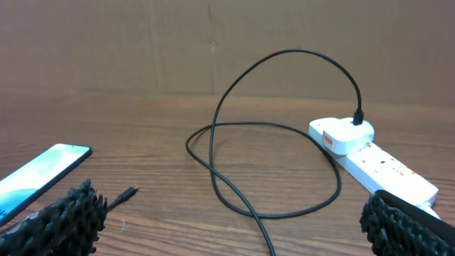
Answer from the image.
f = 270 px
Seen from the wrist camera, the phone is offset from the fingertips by 306 millimeters to the left.
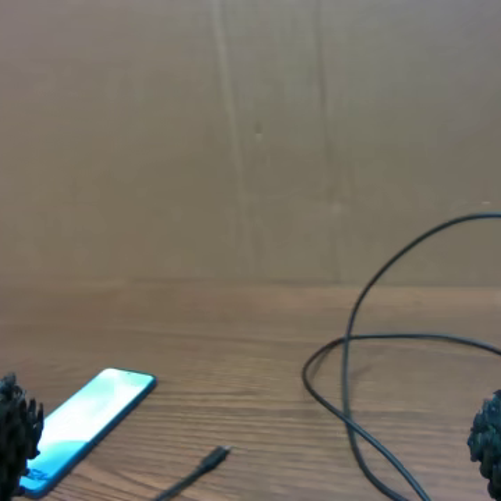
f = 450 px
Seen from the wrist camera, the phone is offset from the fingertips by 176 millimeters to the left.
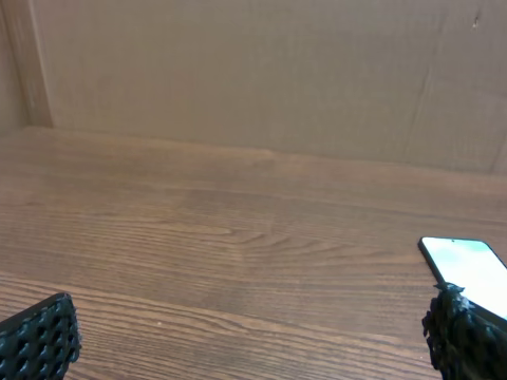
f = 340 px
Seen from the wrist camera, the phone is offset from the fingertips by 232 millimeters to the right.
